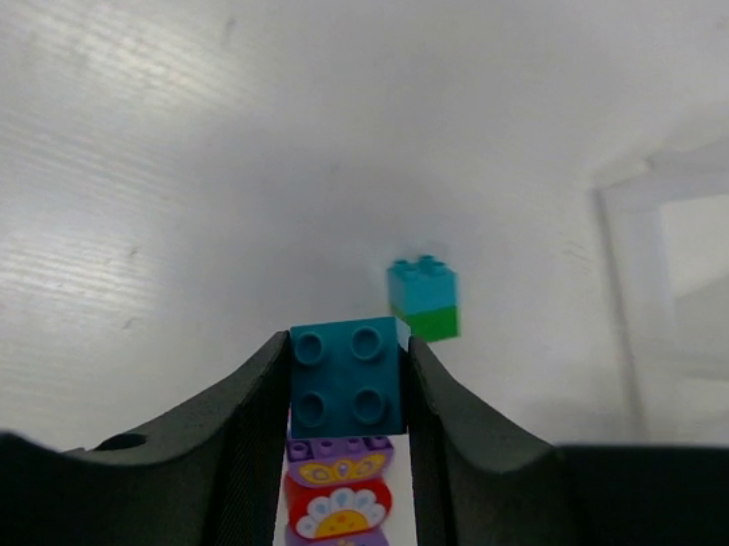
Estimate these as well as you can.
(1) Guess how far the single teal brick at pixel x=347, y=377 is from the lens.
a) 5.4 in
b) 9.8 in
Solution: a
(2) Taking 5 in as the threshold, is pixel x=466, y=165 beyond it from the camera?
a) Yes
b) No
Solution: a
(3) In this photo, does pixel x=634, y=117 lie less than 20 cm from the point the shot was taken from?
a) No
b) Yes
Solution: a
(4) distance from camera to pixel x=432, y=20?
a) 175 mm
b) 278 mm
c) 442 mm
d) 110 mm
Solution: b
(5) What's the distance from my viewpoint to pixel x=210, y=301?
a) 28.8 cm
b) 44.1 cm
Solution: a
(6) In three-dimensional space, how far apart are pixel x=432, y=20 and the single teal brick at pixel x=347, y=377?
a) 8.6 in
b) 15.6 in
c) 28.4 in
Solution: a
